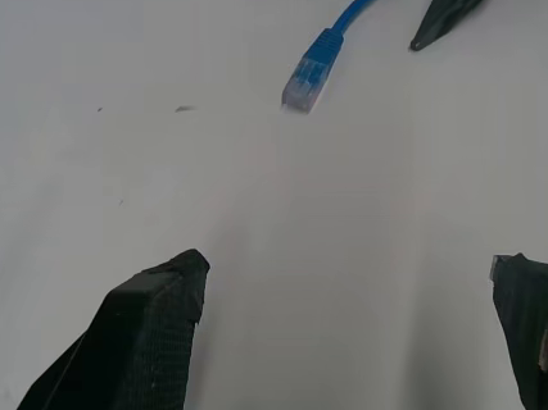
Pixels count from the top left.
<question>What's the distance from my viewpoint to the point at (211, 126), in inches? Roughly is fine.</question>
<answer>8 inches</answer>
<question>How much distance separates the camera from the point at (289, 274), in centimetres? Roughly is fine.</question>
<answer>16 centimetres</answer>
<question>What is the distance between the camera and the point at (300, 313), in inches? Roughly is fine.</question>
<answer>6 inches</answer>
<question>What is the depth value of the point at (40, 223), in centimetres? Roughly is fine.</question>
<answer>18 centimetres</answer>
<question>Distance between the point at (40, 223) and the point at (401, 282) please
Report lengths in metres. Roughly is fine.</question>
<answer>0.12 metres</answer>
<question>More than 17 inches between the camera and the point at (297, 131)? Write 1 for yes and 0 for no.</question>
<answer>0</answer>
